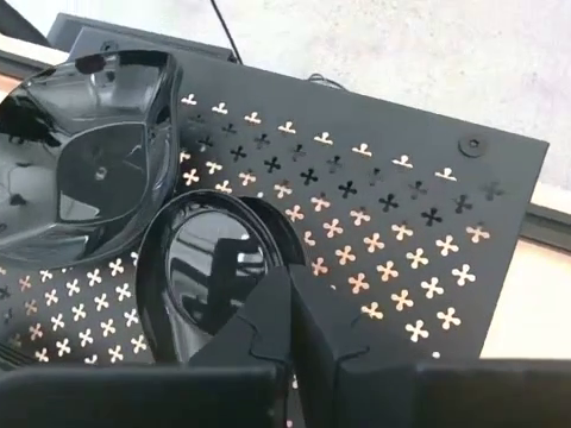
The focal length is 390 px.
Operator: Please report the distance between the lens and the spot at (x=399, y=224).
Options: 6.0 cm | 9.4 cm | 3.8 cm | 14.8 cm
Robot: 14.8 cm
Operator: What's the camera depth reading for the spot at (x=326, y=137)?
Options: 7.3 cm | 1.5 cm | 3.4 cm | 15.9 cm
Robot: 15.9 cm
Operator: How far into the scene is the leaf-shaped plate seen at (x=79, y=150), counting from the camera?
Options: 23.4 cm | 15.8 cm | 34.6 cm | 51.2 cm
Robot: 15.8 cm
Operator: Depth check: which is nearer the camera, the spot at (x=85, y=187) or the spot at (x=544, y=213)?
Options: the spot at (x=544, y=213) | the spot at (x=85, y=187)
Robot: the spot at (x=85, y=187)
Operator: distance from camera to the spot at (x=381, y=234)?
Options: 14.8 cm | 7.9 cm | 4.2 cm
Robot: 14.8 cm
Operator: I'd like the distance from the camera to the spot at (x=433, y=18).
Options: 44.7 cm | 73.3 cm | 119.9 cm
Robot: 119.9 cm
Operator: What's the depth to the spot at (x=44, y=170)?
Options: 15.4 cm | 10.3 cm
Robot: 15.4 cm
